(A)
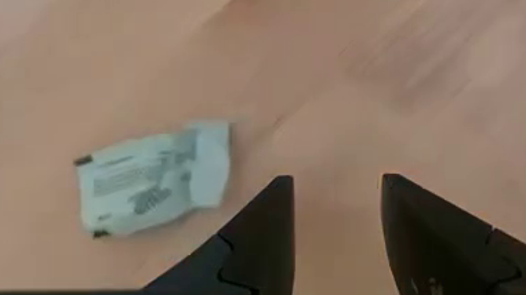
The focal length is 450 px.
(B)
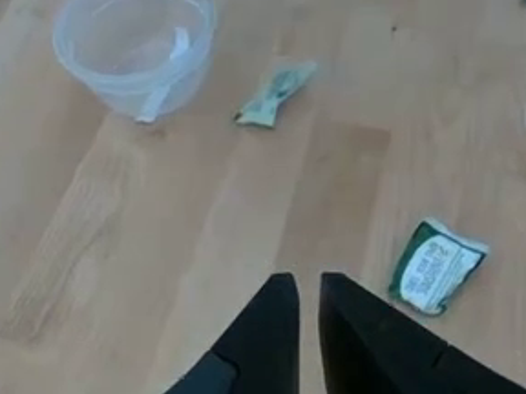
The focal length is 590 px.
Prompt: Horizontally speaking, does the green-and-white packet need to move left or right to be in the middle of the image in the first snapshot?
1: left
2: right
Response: 2

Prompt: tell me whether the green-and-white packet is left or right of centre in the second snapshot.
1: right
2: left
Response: 1

